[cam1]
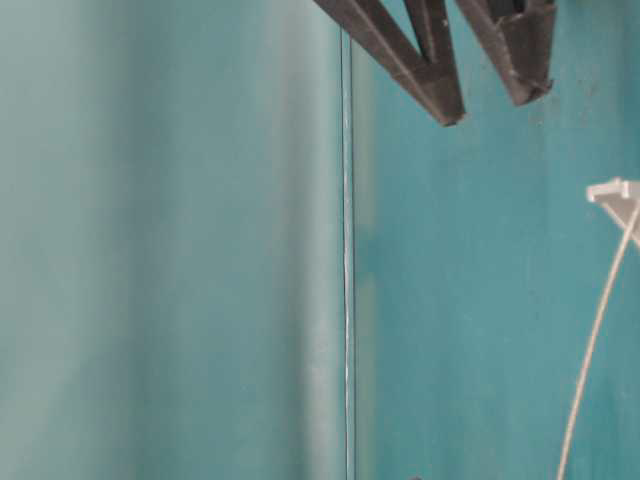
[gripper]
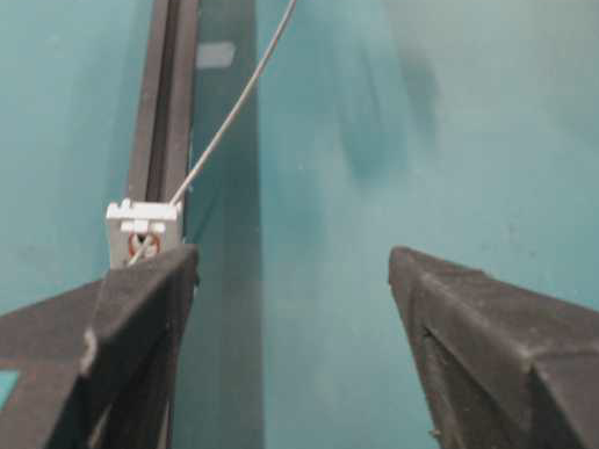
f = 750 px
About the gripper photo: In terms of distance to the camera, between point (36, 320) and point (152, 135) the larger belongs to point (152, 135).
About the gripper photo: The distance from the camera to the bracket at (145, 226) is 20.6 centimeters.
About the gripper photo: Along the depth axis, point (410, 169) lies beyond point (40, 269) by 5.8 centimeters.
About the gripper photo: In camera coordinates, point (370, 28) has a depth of 39.1 centimeters.
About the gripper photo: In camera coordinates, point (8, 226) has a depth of 27.7 centimeters.
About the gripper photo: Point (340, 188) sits 31.2 centimeters from the camera.
